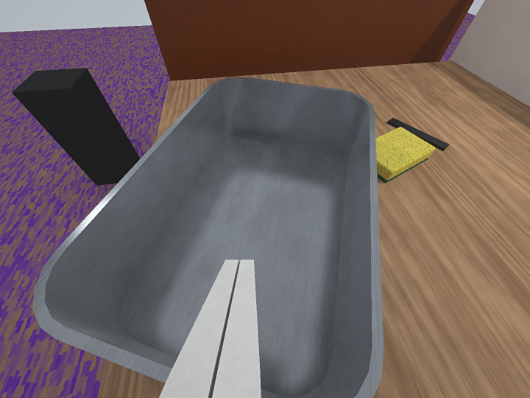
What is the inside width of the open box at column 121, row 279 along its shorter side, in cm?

22

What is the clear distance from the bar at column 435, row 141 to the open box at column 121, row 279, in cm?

15

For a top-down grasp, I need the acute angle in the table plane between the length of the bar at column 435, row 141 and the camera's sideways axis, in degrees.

50

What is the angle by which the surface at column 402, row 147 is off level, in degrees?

0

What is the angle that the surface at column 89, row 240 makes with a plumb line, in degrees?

0

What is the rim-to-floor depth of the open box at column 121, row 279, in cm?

10

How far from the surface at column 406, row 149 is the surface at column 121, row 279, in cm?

44

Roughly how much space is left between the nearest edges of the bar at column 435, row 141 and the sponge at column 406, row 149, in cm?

3

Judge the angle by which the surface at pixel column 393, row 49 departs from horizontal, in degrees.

90

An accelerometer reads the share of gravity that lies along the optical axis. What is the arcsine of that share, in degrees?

52

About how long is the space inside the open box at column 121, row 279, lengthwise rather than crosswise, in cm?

34

